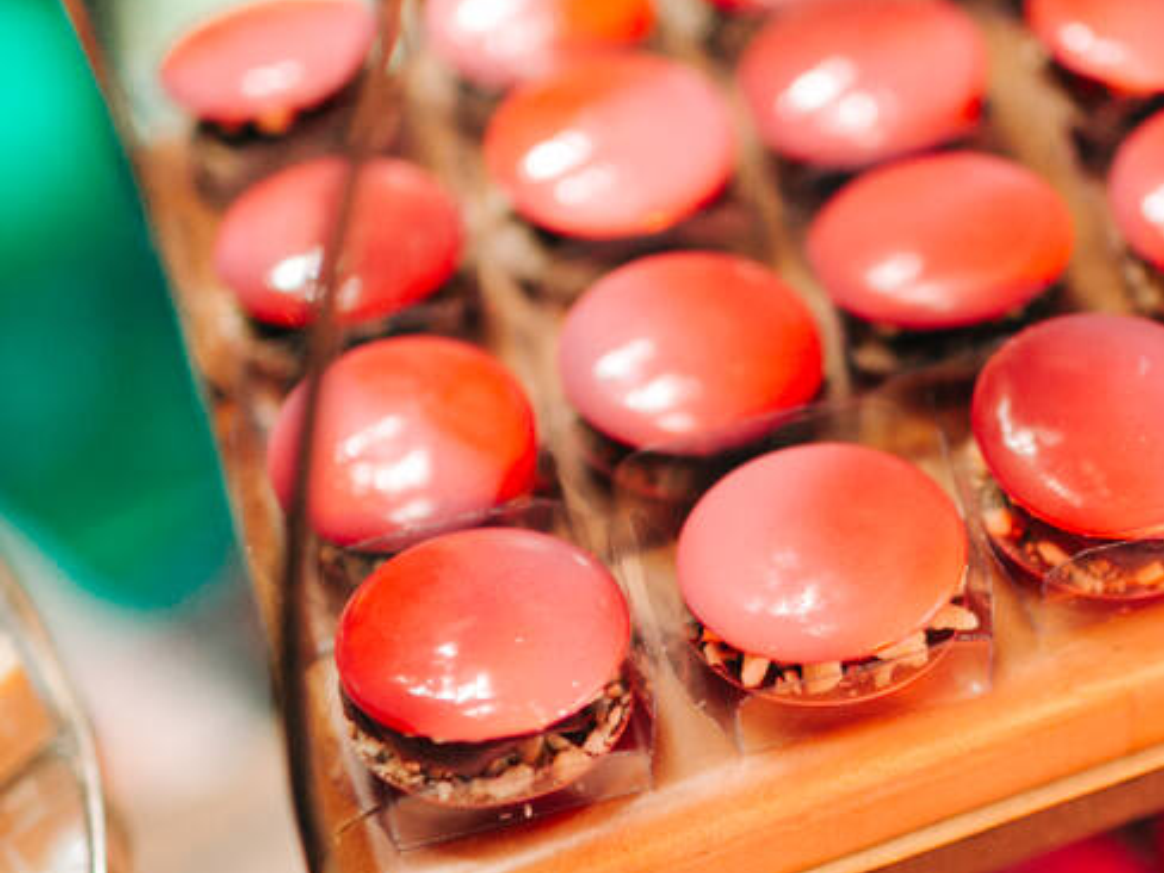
A straight line from the red macaron at (485, 666) to pixel (812, 87) would be 10.9 cm long.
The red macaron at (485, 666) sits 31.1 cm from the camera.
Relative to the camera, the chocolate crumb base at (494, 757) sits at a depth of 31.4 cm.
The range from the camera to pixel (1012, 709) is 32.5 cm.
